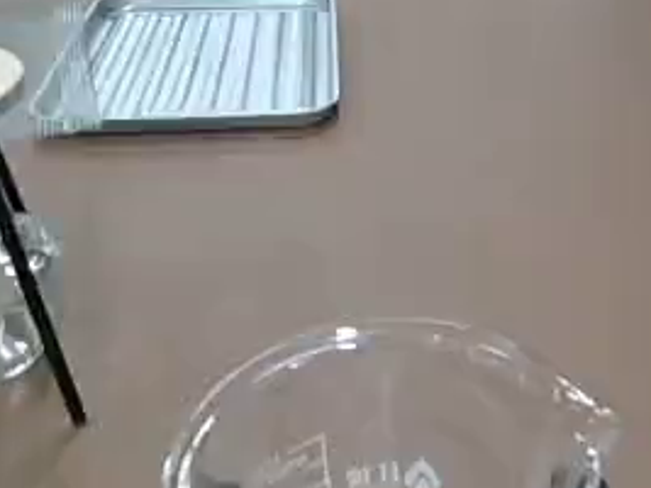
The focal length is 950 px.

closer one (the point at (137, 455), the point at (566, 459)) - the point at (566, 459)
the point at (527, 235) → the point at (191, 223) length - 18.1 centimeters
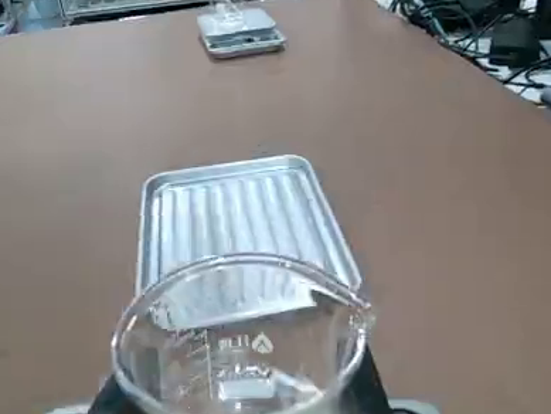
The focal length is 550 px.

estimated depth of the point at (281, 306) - 17.6 centimeters
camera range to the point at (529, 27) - 100.0 centimeters
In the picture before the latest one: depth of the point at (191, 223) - 52.3 centimeters
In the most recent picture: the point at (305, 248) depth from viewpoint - 53.7 centimeters
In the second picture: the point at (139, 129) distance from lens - 79.7 centimeters
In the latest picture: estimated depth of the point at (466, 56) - 97.3 centimeters
